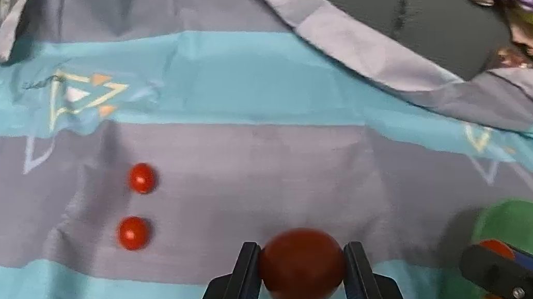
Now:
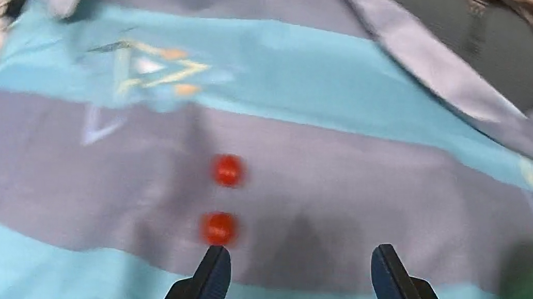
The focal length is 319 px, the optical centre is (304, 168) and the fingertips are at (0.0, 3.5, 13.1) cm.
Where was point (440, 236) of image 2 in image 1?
[360, 215]
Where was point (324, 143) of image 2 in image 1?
[238, 139]
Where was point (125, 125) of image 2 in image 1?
[54, 150]
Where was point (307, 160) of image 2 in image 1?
[220, 158]
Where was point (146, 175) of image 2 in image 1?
[70, 192]
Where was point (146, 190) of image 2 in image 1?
[67, 205]
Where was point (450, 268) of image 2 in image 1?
[372, 247]
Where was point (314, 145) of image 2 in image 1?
[227, 143]
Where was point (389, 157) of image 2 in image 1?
[306, 143]
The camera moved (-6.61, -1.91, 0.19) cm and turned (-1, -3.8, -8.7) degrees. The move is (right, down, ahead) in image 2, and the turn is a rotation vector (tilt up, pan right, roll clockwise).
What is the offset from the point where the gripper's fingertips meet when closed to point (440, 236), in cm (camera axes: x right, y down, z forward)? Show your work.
Same point in image 1: (360, 215)
Lens distortion: too large to triangulate
Depth by eye: about 27.9 cm
Right of the camera: about 12.9 cm
Down from the camera: about 6.5 cm
Offset = (right, down, depth) - fingertips = (12.9, 6.5, 27.9) - (0.0, 3.5, 13.1) = (12.9, 3.0, 14.8) cm
Between the fingers? no
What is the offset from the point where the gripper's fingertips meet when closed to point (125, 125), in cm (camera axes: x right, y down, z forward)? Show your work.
Same point in image 1: (54, 150)
Lens distortion: too large to triangulate
Depth by eye: about 28.2 cm
Right of the camera: about -18.0 cm
Down from the camera: about -4.4 cm
Offset = (right, down, depth) - fingertips = (-18.0, -4.4, 28.2) - (0.0, 3.5, 13.1) = (-18.0, -7.9, 15.1) cm
Between the fingers? no
